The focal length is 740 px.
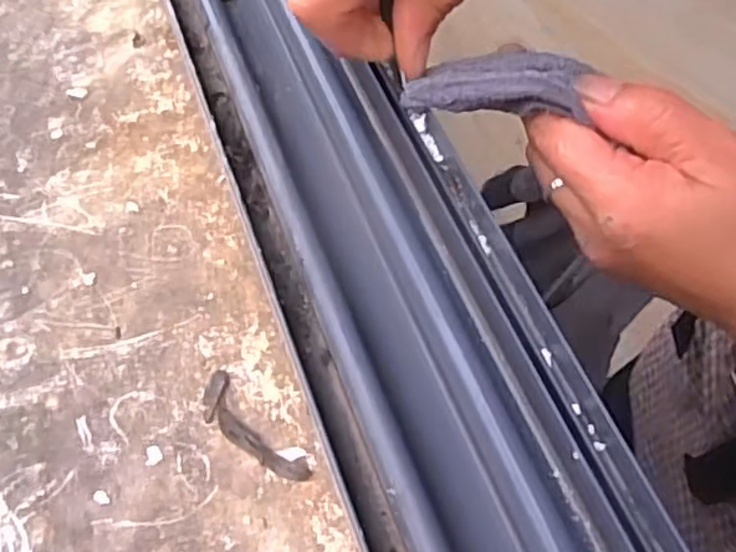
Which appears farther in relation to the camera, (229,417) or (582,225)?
(582,225)

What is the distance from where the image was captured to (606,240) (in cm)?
25.9

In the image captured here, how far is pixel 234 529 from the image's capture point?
226 millimetres

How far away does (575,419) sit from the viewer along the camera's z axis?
217mm

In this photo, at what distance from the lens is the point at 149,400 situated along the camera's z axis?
0.249m

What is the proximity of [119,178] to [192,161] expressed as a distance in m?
0.030

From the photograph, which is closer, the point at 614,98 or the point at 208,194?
the point at 614,98

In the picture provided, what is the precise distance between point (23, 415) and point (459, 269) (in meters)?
0.155

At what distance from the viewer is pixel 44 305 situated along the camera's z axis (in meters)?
0.271

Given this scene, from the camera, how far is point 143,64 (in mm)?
334

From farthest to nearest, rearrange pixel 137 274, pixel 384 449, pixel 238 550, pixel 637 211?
1. pixel 137 274
2. pixel 637 211
3. pixel 238 550
4. pixel 384 449

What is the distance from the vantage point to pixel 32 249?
28.6 cm

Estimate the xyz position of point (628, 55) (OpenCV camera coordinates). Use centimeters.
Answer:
(65.6, -55.6, 186.6)

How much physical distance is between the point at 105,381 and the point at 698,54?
6.331ft

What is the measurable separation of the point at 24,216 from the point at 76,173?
27 mm

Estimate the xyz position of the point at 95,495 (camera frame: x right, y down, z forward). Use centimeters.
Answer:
(-8.6, 6.9, 23.3)

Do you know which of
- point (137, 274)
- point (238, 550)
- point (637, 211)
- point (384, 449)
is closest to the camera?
point (384, 449)

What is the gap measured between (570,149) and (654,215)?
36 millimetres

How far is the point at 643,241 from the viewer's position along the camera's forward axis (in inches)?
9.82

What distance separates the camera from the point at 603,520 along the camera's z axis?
202 millimetres

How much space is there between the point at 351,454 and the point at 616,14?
191.9 centimetres

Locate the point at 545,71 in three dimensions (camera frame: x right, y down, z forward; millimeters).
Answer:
(63, -72, 261)
